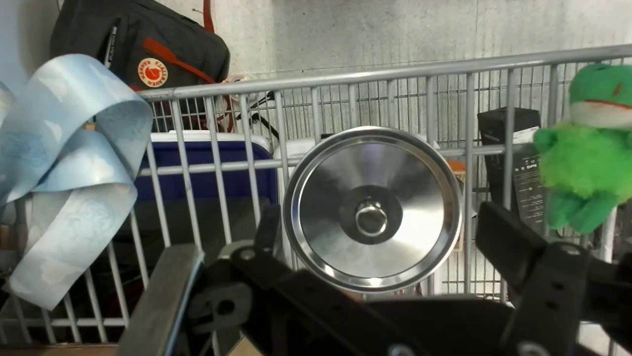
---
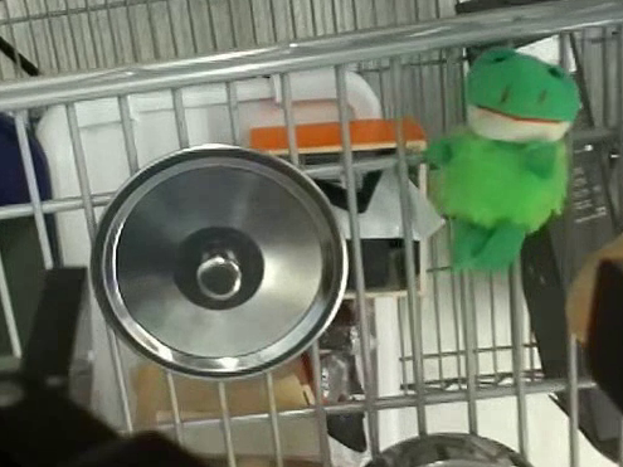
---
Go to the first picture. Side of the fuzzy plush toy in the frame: right.
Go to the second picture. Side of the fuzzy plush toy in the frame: right.
